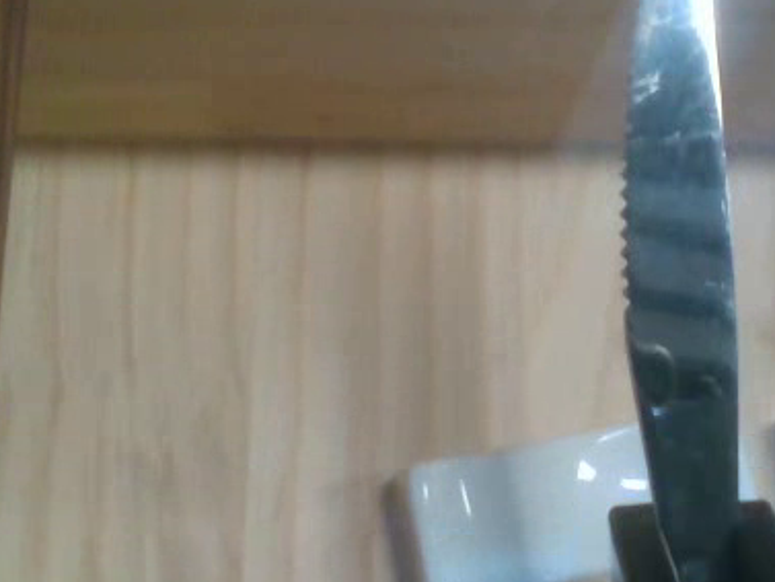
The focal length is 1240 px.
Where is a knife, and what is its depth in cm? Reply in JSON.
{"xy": [677, 216], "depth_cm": 16.5}
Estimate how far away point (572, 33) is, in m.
0.26
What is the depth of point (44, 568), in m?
0.27
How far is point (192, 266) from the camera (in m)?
0.29
